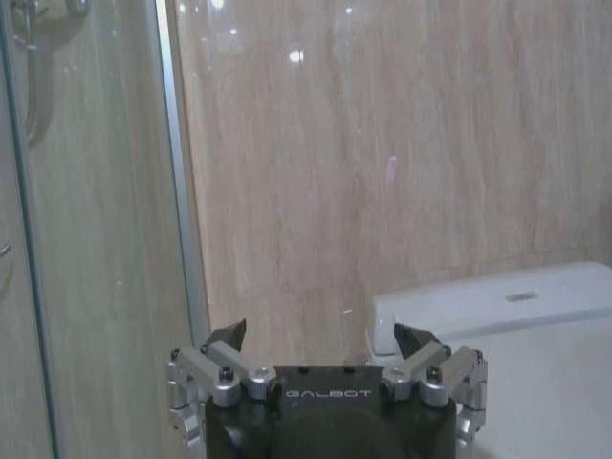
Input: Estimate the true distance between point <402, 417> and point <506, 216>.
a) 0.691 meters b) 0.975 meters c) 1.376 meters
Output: a)
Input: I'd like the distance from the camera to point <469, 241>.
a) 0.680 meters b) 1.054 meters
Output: a)
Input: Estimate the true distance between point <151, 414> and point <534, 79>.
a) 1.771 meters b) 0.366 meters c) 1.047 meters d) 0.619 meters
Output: c)
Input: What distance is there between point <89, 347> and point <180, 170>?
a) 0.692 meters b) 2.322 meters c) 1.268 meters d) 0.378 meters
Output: d)
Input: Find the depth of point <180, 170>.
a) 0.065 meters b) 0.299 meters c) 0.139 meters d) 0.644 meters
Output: d)
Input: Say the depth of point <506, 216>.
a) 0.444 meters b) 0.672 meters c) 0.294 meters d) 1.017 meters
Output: b)
